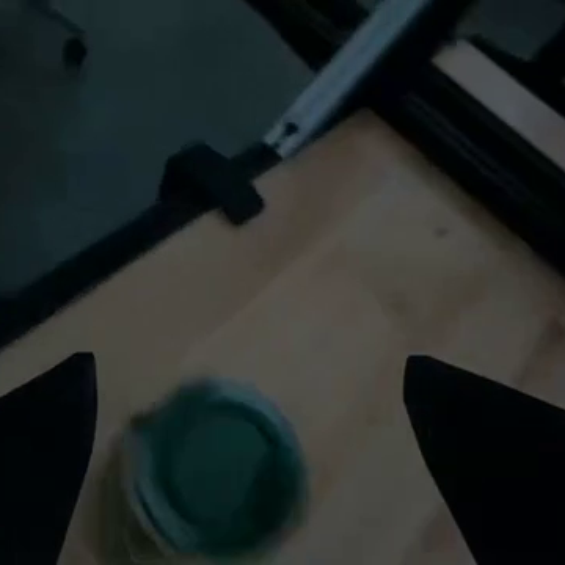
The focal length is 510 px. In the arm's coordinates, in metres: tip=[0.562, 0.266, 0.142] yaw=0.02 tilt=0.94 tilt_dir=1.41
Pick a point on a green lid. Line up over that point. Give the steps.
Green lid: at (214, 470)
Where the gripper would land: (220, 413)
Gap right in the picture ≈ -0.001 m
Gap up in the picture ≈ -0.015 m
Picture right, in the arm's axes = (cos(yaw), sin(yaw)) = (cos(0.02), sin(0.02)) = (1.000, 0.020)
Picture up, in the arm's axes = (-sin(yaw), cos(yaw)) = (-0.020, 1.000)
Move = gap right × picture right + gap up × picture up = -0.001 × (1.000, 0.020) + (-0.015) × (-0.020, 1.000) = (-0.001, -0.015) m
New position = tip + move = (0.562, 0.266) + (-0.001, -0.015) = (0.561, 0.251) m
Length of the move = √((-0.001)² + (-0.015)²) = 0.015 m
Lined up already (within 0.02 m)? 0.015 < 0.02, so yes
